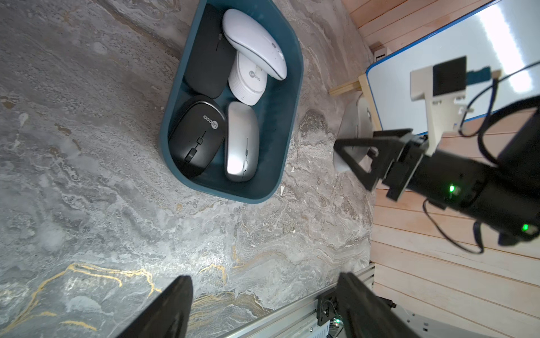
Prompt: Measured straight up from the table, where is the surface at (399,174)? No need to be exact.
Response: It's 19 cm up.

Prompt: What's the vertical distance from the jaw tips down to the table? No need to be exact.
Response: The drop is 18 cm.

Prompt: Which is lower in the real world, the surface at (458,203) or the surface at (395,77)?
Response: It's the surface at (395,77).

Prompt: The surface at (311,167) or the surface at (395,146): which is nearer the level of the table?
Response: It's the surface at (311,167).

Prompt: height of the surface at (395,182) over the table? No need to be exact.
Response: It's 19 cm up.

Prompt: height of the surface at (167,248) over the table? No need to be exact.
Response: It's 0 cm up.

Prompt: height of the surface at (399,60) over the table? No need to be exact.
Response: It's 14 cm up.

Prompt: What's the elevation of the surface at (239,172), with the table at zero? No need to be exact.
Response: It's 2 cm up.

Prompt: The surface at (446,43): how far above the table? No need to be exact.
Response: Its height is 20 cm.

